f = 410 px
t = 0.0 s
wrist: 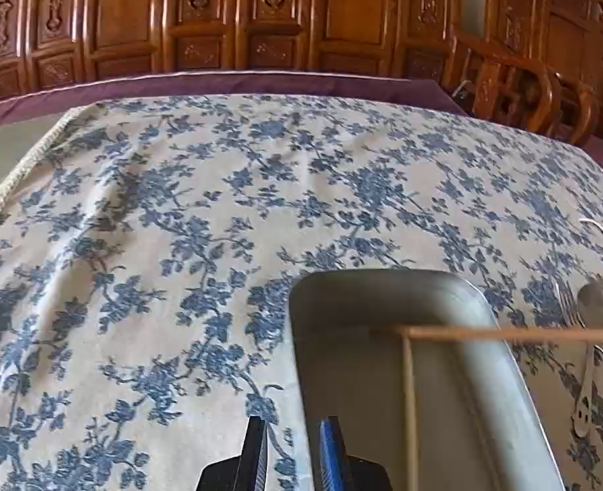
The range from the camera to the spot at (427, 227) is 374 millimeters.
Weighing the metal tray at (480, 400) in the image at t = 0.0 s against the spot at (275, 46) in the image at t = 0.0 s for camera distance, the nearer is the metal tray at (480, 400) in the image at t = 0.0 s.
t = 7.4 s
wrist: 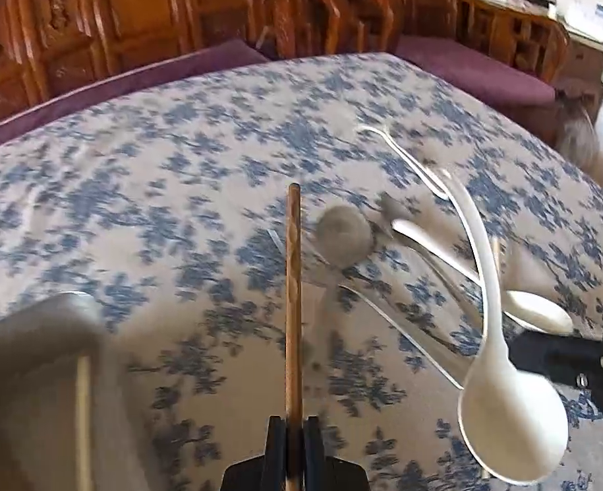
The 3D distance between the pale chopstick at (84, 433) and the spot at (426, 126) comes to 477 millimeters.
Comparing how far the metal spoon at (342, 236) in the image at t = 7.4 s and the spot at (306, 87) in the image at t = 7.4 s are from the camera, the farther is the spot at (306, 87) in the image at t = 7.4 s.
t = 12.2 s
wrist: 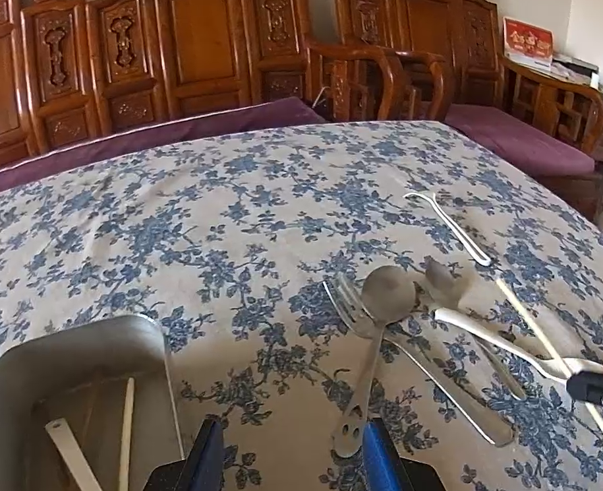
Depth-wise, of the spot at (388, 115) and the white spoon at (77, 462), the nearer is the white spoon at (77, 462).
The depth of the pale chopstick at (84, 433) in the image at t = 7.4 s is 191 millimeters.
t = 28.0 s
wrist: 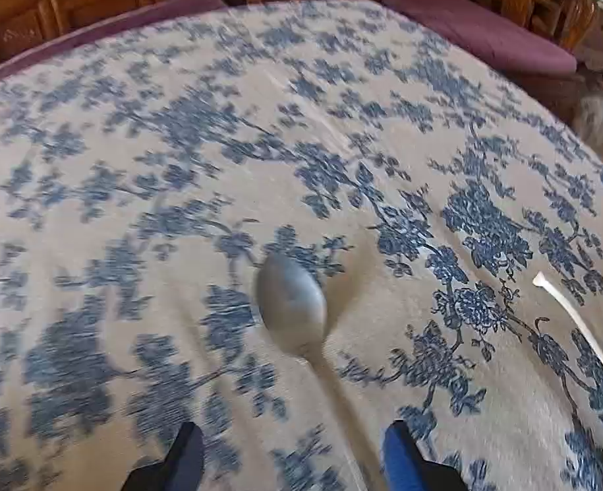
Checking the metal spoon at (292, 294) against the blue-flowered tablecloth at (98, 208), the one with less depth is the metal spoon.
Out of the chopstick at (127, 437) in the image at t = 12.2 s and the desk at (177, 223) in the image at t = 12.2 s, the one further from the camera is the desk.
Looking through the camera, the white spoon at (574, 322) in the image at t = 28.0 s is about 179 millimeters away.
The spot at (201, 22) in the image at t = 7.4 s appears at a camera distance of 1108 millimeters.
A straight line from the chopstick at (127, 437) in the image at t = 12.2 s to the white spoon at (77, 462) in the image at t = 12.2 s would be 41 millimeters long.
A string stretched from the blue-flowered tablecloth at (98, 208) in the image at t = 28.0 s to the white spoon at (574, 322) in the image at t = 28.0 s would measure 275 millimeters.
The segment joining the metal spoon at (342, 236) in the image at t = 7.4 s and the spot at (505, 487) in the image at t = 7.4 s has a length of 200 millimeters.
